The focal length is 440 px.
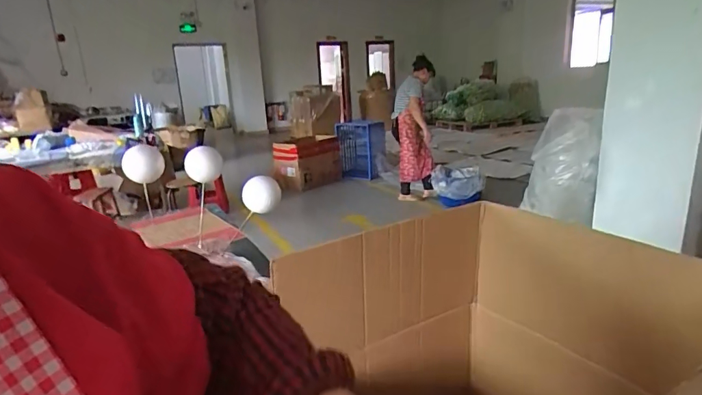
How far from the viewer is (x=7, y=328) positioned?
0.166m

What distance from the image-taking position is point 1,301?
16.7 cm

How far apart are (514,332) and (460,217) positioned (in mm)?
343

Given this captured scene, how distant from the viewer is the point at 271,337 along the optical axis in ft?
1.028

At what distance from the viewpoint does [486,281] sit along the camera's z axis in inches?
46.86

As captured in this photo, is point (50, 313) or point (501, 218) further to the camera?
point (501, 218)

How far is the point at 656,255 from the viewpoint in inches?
34.50

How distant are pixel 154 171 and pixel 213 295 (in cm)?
127.8

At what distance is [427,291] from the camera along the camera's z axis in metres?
1.263

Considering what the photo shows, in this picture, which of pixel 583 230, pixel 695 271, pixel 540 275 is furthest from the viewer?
pixel 540 275

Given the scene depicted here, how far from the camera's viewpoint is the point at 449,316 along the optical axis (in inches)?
49.50

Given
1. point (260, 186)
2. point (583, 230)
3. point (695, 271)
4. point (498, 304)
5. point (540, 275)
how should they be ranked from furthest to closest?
point (260, 186), point (498, 304), point (540, 275), point (583, 230), point (695, 271)

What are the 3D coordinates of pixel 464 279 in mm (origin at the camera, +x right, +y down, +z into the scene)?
(317, 228, 1220)

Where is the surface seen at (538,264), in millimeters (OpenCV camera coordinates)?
(457, 162, 1066)

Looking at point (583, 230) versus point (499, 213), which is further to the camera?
point (499, 213)

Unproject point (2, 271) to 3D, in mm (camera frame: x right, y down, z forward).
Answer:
(-138, 29, 173)

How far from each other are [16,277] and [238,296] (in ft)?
0.548

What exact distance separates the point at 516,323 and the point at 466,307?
0.457 ft

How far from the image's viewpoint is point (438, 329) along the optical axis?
127.5cm

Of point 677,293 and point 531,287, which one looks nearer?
point 677,293

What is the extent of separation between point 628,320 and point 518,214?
0.323 metres

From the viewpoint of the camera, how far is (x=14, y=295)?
172mm

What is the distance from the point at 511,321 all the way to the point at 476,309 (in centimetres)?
9.9
